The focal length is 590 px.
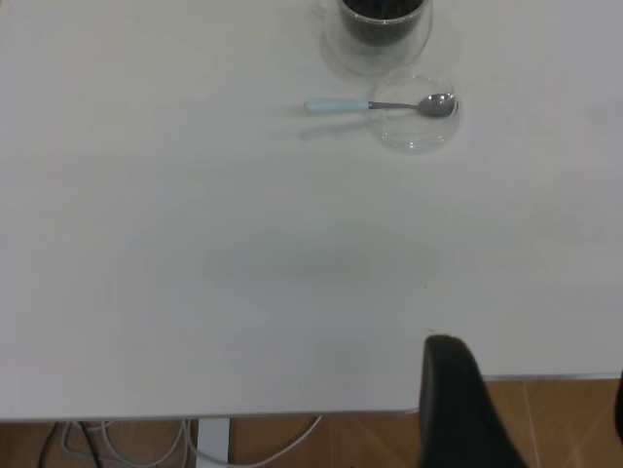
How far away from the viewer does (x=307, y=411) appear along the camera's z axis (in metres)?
0.45

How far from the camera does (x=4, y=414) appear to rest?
1.487ft

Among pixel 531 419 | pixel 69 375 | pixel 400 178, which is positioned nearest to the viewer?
pixel 69 375

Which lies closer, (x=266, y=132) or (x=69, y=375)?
(x=69, y=375)

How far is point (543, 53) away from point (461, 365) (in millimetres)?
552

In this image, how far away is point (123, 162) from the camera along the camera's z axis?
545mm

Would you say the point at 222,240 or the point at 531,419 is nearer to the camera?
the point at 222,240

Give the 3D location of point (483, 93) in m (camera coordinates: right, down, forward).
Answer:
(0.156, -0.140, 0.568)

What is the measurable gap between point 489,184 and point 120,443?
4.183 feet

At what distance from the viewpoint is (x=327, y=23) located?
1.993 feet

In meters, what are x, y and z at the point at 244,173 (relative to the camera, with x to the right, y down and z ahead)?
(-0.067, -0.062, 0.540)

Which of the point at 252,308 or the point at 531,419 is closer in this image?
the point at 252,308

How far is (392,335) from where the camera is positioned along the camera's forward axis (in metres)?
0.48

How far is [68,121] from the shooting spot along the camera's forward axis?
563 mm

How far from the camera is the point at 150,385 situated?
1.518 ft

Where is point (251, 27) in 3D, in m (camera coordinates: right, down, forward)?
(-0.068, -0.216, 0.609)

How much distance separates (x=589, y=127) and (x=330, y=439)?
42.20 inches

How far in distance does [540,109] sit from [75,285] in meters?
0.44

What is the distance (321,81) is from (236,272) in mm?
211

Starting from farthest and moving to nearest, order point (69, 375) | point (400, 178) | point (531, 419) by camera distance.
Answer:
point (531, 419) > point (400, 178) > point (69, 375)

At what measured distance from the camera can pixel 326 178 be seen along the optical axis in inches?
21.15

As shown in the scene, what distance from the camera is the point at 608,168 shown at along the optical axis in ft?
1.75

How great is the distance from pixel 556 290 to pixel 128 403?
35.1 centimetres
